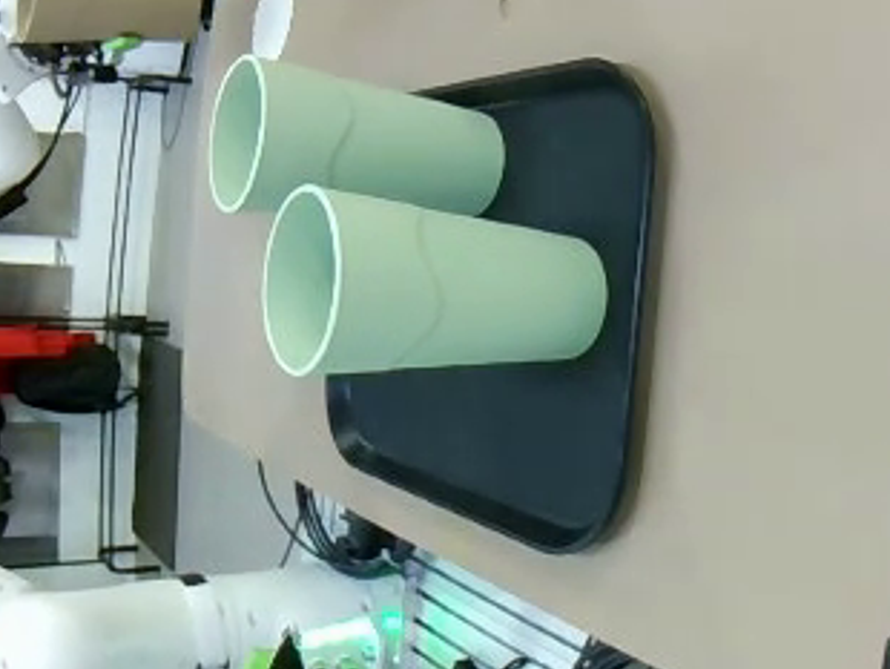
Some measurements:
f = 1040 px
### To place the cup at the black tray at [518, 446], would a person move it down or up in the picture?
down

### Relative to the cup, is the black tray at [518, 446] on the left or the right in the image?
right

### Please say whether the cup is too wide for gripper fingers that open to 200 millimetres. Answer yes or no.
no

